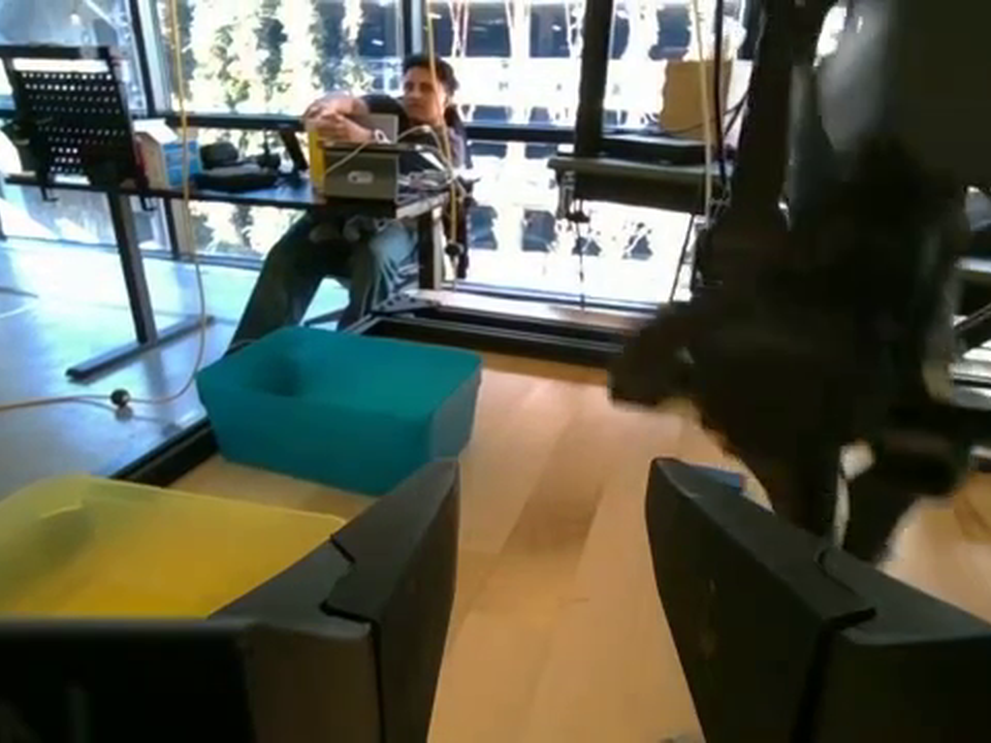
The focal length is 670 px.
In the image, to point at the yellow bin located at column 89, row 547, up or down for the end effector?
down
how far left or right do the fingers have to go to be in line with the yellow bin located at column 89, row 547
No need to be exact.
left: 24 centimeters
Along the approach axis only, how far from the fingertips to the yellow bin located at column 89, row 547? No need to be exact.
22 centimeters
